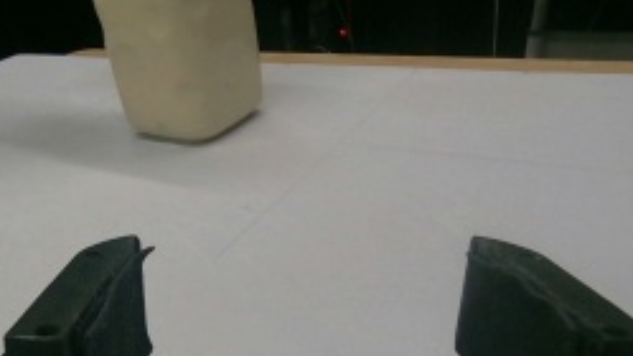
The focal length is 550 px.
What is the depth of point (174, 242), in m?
0.268
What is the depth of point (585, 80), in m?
0.369
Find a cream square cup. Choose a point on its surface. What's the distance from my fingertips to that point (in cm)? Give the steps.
Where the fingertips would meet: pixel (302, 294), depth ≈ 11.2 cm
Cream square cup: pixel (181, 44), depth ≈ 32.4 cm
Ahead = object depth - fingertip depth = 32.4 - 11.2 = 21.2 cm
Right of the fingertips ≈ -5.4 cm
Down from the fingertips ≈ -13.4 cm
Total distance = sqrt(ahead^2 + right^2 + down^2) = sqrt(21.2^2 + (-5.4)^2 + (-13.4)^2) = 25.7 cm
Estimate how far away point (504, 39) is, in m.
1.548
